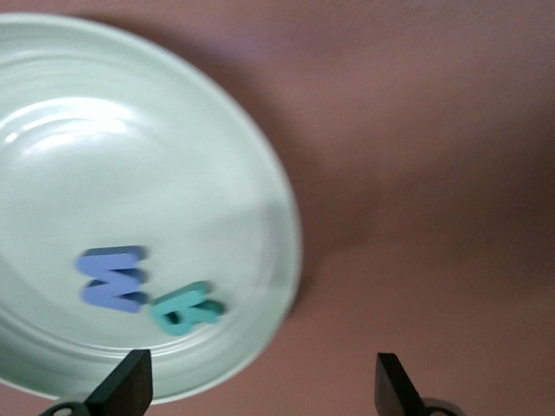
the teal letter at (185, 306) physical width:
3.2cm.
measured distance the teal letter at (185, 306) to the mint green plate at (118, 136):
9.4cm.
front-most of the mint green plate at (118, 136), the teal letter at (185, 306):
The mint green plate.
